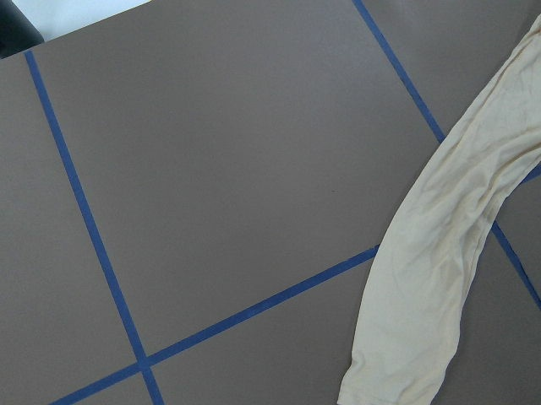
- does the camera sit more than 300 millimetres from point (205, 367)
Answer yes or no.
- yes
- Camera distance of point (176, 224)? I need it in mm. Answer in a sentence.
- The distance from the camera to point (176, 224) is 429 millimetres.
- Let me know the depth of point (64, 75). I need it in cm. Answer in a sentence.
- Point (64, 75) lies at roughly 46.9 centimetres from the camera.
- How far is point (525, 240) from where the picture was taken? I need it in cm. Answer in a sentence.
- Point (525, 240) sits 42.9 centimetres from the camera.
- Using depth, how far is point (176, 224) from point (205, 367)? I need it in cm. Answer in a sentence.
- The distance separating point (176, 224) and point (205, 367) is roughly 15.2 centimetres.
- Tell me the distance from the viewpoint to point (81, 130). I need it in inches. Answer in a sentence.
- The camera is separated from point (81, 130) by 17.9 inches.
